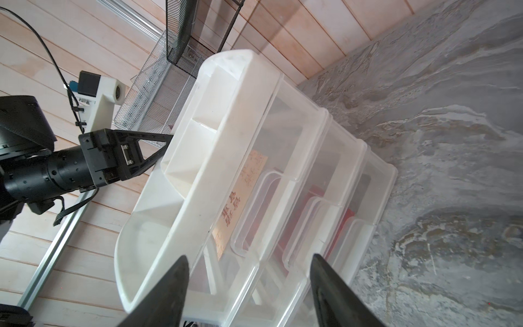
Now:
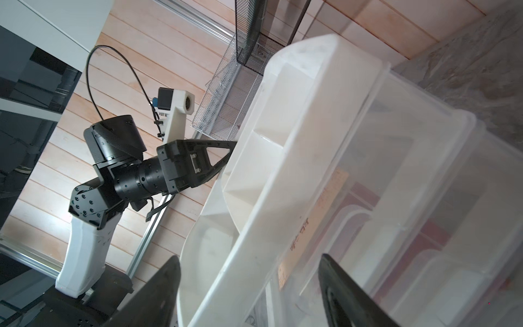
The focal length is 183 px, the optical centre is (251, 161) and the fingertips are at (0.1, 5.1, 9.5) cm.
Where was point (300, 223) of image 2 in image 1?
[230, 194]
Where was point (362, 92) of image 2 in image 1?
[268, 91]
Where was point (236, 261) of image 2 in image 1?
[183, 221]
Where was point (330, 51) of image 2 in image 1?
[248, 60]
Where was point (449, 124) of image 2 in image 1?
[317, 116]
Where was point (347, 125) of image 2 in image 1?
[260, 114]
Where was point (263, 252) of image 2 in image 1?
[205, 210]
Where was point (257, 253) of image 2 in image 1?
[200, 211]
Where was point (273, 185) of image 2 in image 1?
[211, 156]
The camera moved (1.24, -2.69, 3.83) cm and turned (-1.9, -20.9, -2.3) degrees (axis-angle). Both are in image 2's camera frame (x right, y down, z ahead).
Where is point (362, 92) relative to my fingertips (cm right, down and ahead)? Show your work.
Match in image 1: (268, 91)
Lens distortion: small, but non-square pixels can throw off triangulation
Depth by eye ~ 10.0 cm
Right of the camera ~ 6.1 cm
Down from the camera ~ -3.5 cm
Offset = (right, down, depth) - fingertips = (6.1, -3.5, 10.0) - (0.1, 5.1, 9.5) = (6.0, -8.6, 0.5) cm
Between the fingers? no
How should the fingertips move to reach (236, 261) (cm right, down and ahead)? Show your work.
Match in image 1: (183, 221)
Lens distortion: small
Corrected for the turn = (183, 221) rotated by (1.9, 20.9, 2.3) degrees = (251, 209)
Parallax in y = 209 - 261 = -52 px
Pixels from centre = 209 - 161 = 48 px
Depth = (focal length * move down - pixels from centre * move ahead) / parallax = (183 * (-2.69) - 48 * 3.83) / (-52) = (-492.27 - 183.84) / (-52) = -676.11 / (-52) = 13.0 cm
Right of the camera ~ -1.1 cm
Down from the camera ~ 6.7 cm
Offset = (right, down, depth) - fingertips = (-1.1, 6.7, 13.0) - (0.1, 5.1, 9.5) = (-1.2, 1.6, 3.5) cm
Between the fingers? no
